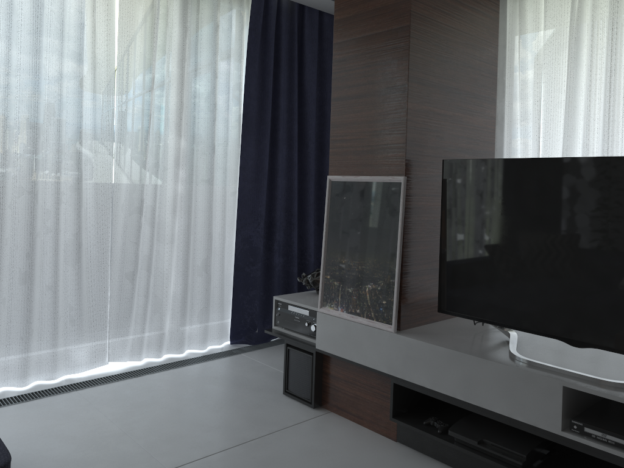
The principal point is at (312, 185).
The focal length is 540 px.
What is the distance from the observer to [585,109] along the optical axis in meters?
3.32

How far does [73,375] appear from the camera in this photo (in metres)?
3.14

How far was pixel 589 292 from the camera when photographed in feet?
6.53

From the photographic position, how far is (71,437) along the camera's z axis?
2381mm

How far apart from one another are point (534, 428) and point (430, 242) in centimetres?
92

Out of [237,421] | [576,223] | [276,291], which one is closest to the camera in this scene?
[576,223]

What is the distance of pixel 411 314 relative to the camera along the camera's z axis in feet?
8.19

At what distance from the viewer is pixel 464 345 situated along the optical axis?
2243 millimetres

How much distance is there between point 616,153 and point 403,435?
6.78 ft

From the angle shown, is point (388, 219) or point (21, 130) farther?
point (21, 130)

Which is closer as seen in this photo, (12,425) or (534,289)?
(534,289)

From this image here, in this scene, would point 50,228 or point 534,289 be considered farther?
point 50,228

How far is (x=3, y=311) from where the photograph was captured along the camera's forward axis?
2.87 meters

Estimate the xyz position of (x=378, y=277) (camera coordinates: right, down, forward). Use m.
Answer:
(0.31, 0.43, 2.51)

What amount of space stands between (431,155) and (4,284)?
2327mm

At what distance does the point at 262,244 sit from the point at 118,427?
1.70 metres

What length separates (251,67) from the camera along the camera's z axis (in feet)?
12.7

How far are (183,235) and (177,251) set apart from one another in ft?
0.37

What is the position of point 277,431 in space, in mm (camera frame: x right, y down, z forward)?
(-160, 1144, 2506)

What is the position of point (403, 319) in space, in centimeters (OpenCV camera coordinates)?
(42, 61, 245)

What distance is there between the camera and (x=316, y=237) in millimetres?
4417

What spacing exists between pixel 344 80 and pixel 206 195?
141cm

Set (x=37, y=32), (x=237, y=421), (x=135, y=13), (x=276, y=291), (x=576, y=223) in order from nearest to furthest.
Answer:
(x=576, y=223), (x=237, y=421), (x=37, y=32), (x=135, y=13), (x=276, y=291)
